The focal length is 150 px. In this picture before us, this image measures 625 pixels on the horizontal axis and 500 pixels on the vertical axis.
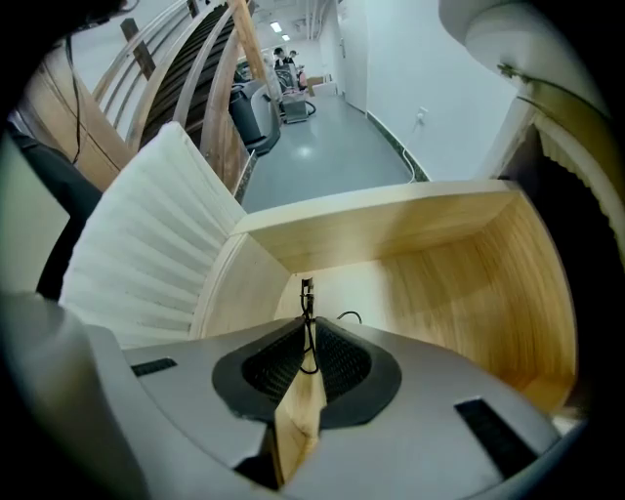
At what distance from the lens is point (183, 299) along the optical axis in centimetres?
6.9

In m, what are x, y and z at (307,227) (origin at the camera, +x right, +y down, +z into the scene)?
(-0.004, -0.015, 0.104)

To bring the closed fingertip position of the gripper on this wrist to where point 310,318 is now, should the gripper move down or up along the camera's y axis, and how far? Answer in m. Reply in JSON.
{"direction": "down", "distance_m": 0.025}

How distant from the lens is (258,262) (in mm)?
119

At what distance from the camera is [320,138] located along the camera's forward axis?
1374mm

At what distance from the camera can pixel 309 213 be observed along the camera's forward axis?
0.096m

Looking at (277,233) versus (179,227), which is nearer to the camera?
(179,227)

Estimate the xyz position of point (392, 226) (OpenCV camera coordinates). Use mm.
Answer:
(66, -18, 113)

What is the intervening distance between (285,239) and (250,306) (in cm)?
6.5

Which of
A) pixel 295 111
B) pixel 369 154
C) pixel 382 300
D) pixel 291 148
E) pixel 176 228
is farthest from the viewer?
pixel 295 111

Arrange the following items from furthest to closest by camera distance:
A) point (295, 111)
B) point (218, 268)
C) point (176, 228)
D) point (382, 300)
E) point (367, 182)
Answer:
point (295, 111) > point (367, 182) > point (382, 300) > point (218, 268) > point (176, 228)

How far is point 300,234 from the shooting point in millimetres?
111

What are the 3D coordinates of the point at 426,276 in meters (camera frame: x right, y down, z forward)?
(0.134, 0.034, 0.147)

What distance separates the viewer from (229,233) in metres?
0.098

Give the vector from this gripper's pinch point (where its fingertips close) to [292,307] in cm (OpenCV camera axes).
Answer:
(-1.6, 1.6, 5.8)

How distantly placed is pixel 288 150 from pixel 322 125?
72.0 centimetres

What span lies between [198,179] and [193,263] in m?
0.049

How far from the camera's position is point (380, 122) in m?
1.271

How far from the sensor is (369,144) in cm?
122.9

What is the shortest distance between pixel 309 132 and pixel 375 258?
1.906 m

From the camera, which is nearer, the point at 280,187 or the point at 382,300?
the point at 382,300

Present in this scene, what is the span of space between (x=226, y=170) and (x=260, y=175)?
35.0 cm

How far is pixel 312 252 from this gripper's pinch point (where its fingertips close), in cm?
5.9

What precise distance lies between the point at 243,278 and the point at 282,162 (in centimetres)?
139.8

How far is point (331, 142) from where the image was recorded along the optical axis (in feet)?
4.287

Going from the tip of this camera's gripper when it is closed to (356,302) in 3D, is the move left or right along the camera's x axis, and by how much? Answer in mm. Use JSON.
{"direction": "right", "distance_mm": 56}

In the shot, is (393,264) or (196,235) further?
(393,264)
